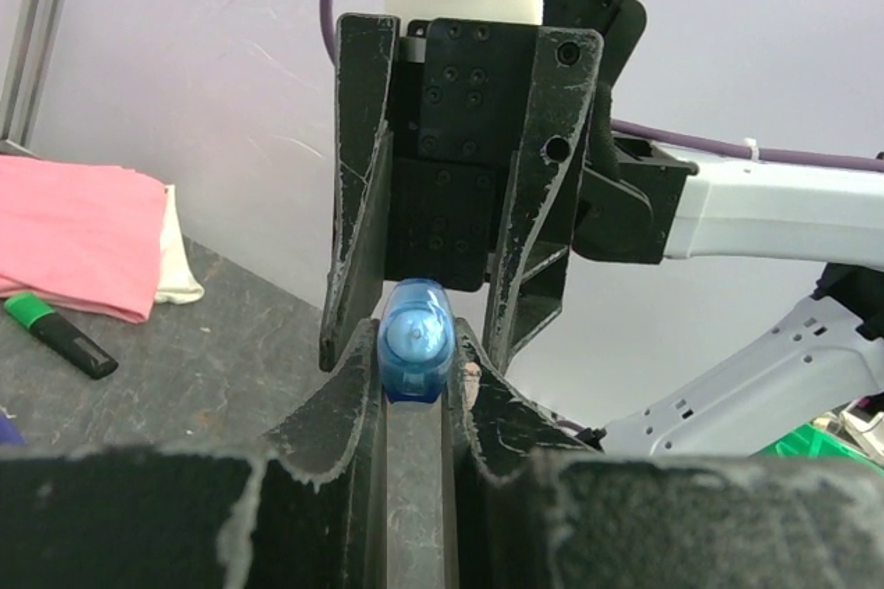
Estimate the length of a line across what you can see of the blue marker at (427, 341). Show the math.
Actual size ≈ 1.4 cm
Endpoints: (377, 341), (455, 341)
Size in the image = 455 - 377 = 78 px
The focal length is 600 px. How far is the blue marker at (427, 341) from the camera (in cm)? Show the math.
Depth = focal length · actual size / size in the image = 600 · 1.4 / 78 = 10.8 cm
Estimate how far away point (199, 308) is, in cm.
63.5
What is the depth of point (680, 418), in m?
0.431
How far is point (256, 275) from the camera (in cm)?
74.9
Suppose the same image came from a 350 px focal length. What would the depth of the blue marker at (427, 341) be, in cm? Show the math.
Depth = focal length · actual size / size in the image = 350 · 1.4 / 78 = 6.3 cm
